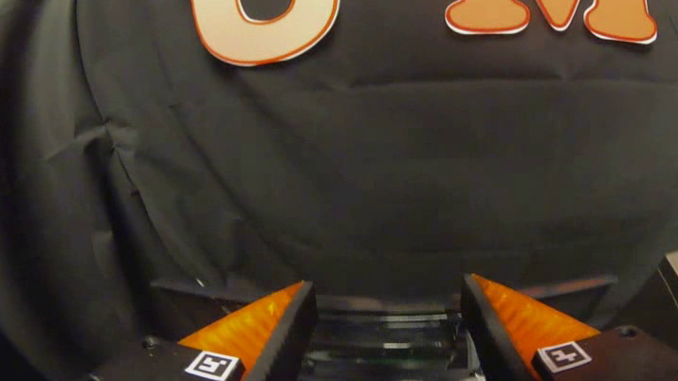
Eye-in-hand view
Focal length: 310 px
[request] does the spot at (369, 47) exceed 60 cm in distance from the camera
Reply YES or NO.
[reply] NO
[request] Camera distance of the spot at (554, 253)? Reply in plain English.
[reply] The spot at (554, 253) sits 52.9 cm from the camera.
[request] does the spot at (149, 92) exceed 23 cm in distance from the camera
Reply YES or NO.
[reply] YES
